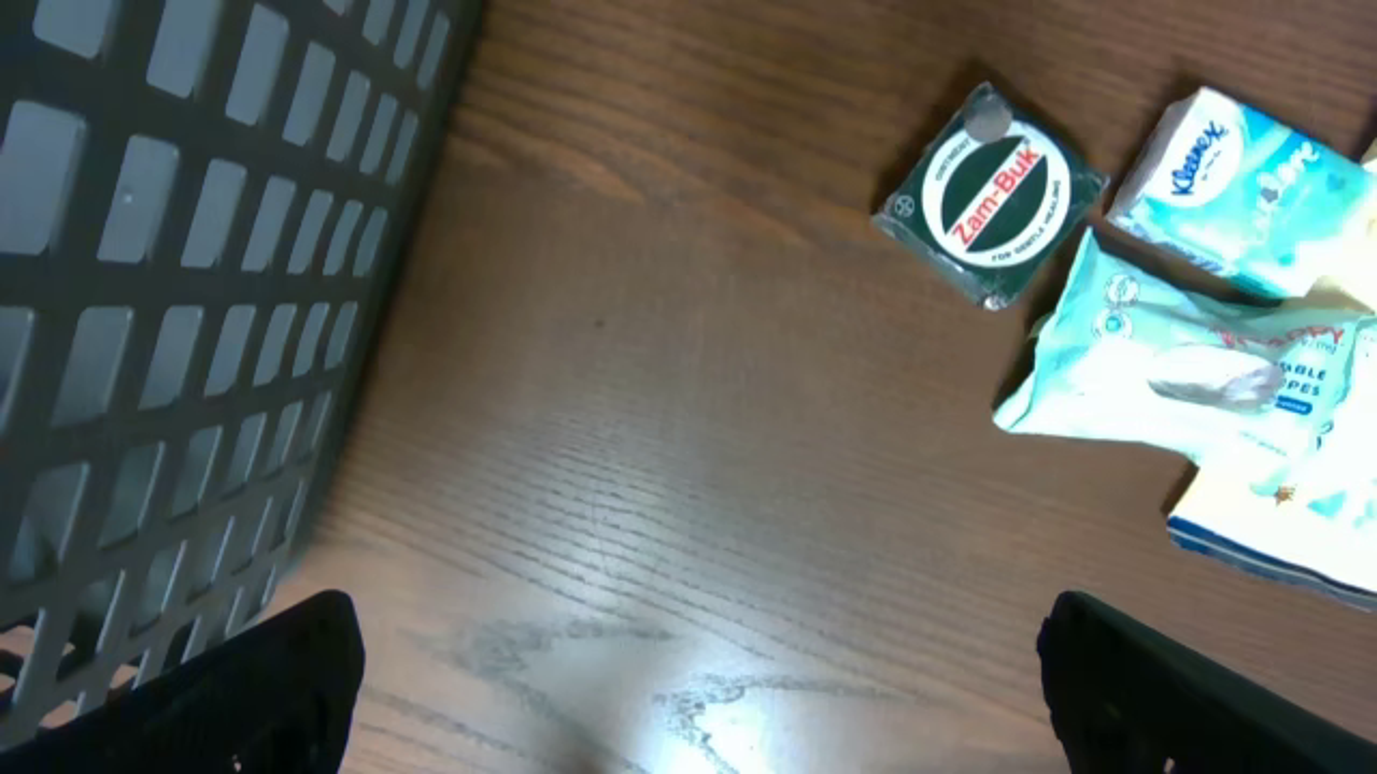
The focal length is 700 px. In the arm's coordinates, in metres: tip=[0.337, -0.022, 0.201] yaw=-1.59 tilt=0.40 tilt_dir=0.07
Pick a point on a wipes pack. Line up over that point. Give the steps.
Wipes pack: pixel (1240, 194)
Going straight down, the gripper lands at: (708, 436)
Error right in the picture ≈ 0.197 m
Error up in the picture ≈ 0.099 m
Picture right, in the arm's axes = (cos(yaw), sin(yaw)) = (cos(-1.59), sin(-1.59)) = (-0.019, -1.000)
Picture up, in the arm's axes = (-sin(yaw), cos(yaw)) = (1.000, -0.019)
Move = error right · picture right + error up · picture up = 0.197 · (-0.019, -1.000) + 0.099 · (1.000, -0.019) = (0.095, -0.199) m
Target = tip + move = (0.337, -0.022) + (0.095, -0.199) = (0.432, -0.221) m
Distance to move = √(0.095² + (-0.199)²) = 0.221 m
Already lined up (within 0.02 m)? 0.221 ≥ 0.02, so no
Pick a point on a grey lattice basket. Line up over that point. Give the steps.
Grey lattice basket: pixel (222, 121)
Going straight down, the gripper lands at: (708, 436)
Error right in the picture ≈ -0.107 m
Error up in the picture ≈ 0.088 m
Picture right, in the arm's axes = (cos(yaw), sin(yaw)) = (cos(-1.59), sin(-1.59)) = (-0.019, -1.000)
Picture up, in the arm's axes = (-sin(yaw), cos(yaw)) = (1.000, -0.019)
Move = error right · picture right + error up · picture up = -0.107 · (-0.019, -1.000) + 0.088 · (1.000, -0.019) = (0.090, 0.105) m
Target = tip + move = (0.337, -0.022) + (0.090, 0.105) = (0.427, 0.083) m
Distance to move = √(0.090² + 0.105²) = 0.138 m
Already lined up (within 0.02 m)? 0.138 ≥ 0.02, so no
